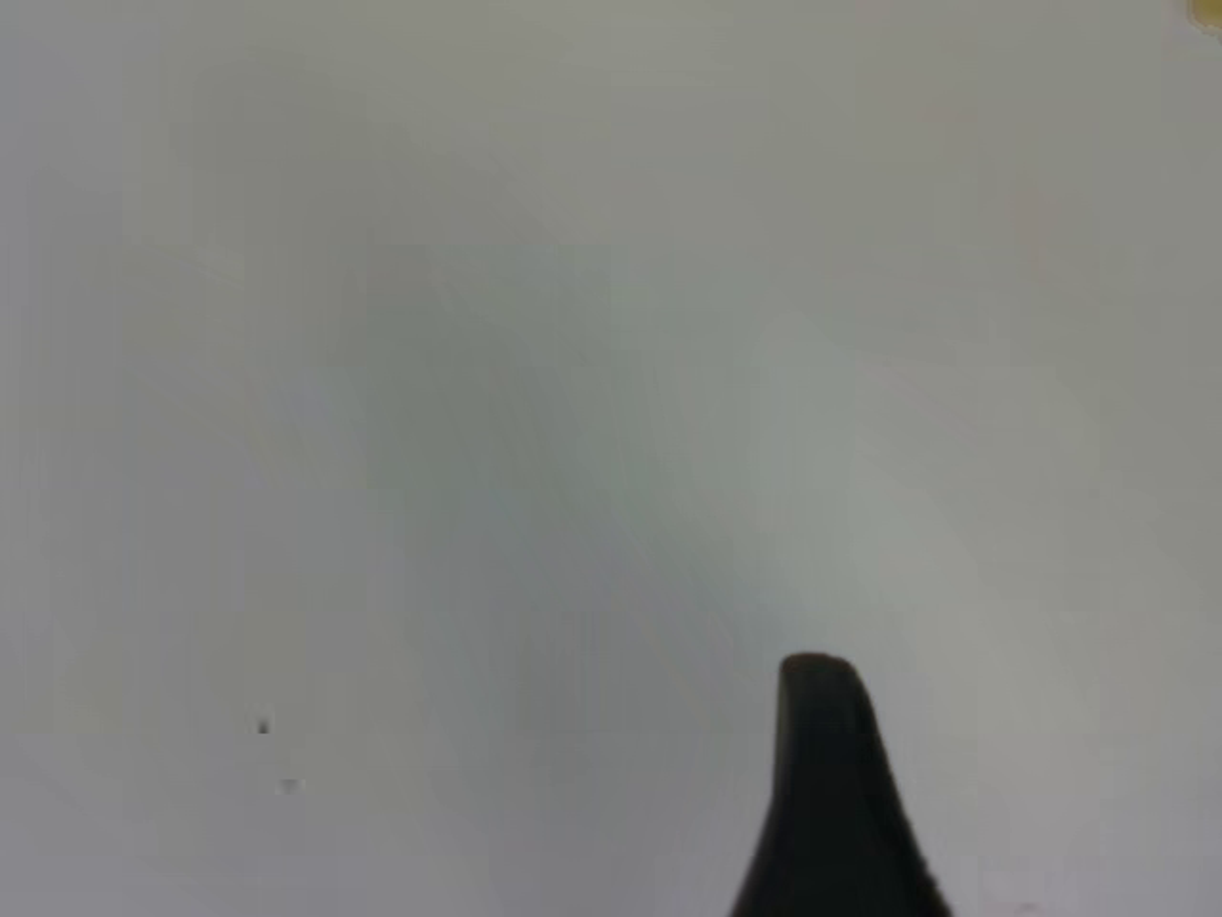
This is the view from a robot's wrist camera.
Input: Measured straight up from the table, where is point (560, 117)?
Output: About 0.0 cm.
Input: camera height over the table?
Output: About 41.2 cm.
